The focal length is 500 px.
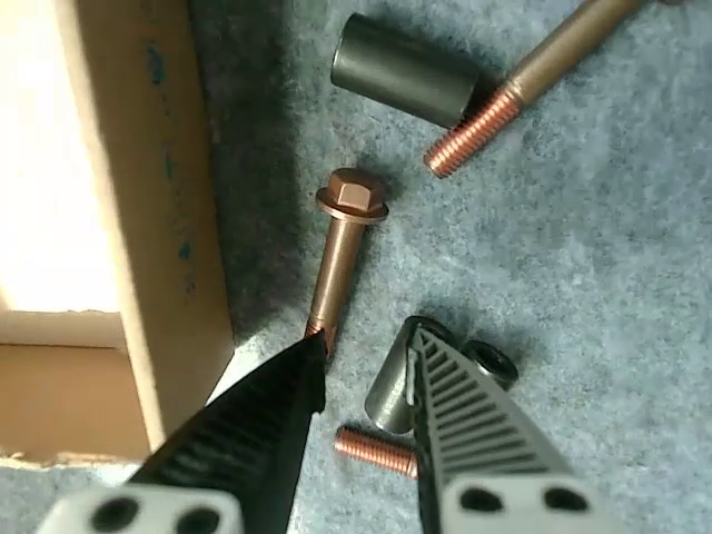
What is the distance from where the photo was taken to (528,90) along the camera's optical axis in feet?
0.414

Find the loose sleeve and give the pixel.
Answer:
(406, 69)

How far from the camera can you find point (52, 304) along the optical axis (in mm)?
173

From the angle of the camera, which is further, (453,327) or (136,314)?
(453,327)

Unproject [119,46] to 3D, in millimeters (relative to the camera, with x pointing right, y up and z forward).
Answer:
(-49, 46, 104)

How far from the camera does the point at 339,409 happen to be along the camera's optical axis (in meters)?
0.178

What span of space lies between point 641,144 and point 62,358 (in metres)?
0.191

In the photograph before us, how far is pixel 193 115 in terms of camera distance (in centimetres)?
13.7

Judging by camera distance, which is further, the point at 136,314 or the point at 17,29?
the point at 17,29

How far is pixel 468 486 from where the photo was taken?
76 mm

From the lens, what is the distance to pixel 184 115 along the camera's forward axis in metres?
0.132

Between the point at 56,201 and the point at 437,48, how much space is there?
125 millimetres

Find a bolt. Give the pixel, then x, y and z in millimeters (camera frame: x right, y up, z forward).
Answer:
[336, 261], at (-6, 2, 146)

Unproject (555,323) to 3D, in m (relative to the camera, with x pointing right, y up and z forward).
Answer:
(0.062, -0.018, 0.157)

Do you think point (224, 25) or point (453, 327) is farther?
point (453, 327)

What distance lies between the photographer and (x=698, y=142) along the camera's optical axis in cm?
13.4

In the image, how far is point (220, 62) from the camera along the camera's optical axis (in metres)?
0.141

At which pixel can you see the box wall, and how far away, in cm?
(146, 223), 11.3 cm

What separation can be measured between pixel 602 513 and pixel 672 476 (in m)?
0.133

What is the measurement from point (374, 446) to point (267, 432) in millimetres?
90
